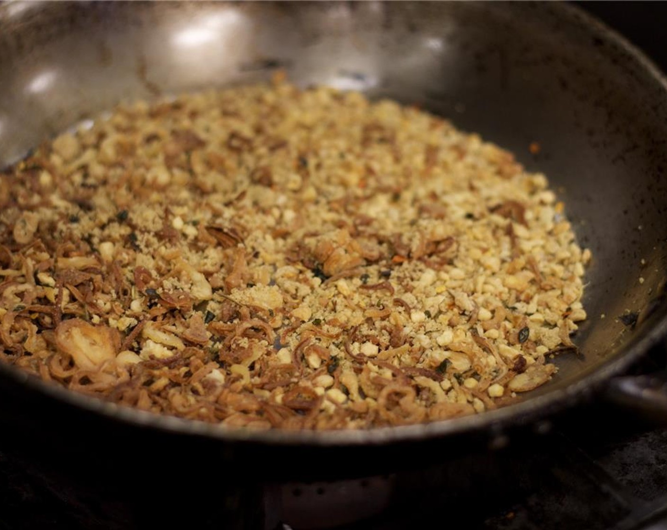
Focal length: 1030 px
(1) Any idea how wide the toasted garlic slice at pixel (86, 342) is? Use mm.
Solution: 16mm
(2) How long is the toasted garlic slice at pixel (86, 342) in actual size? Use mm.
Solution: 23mm
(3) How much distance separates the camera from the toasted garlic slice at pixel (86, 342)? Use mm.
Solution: 376mm
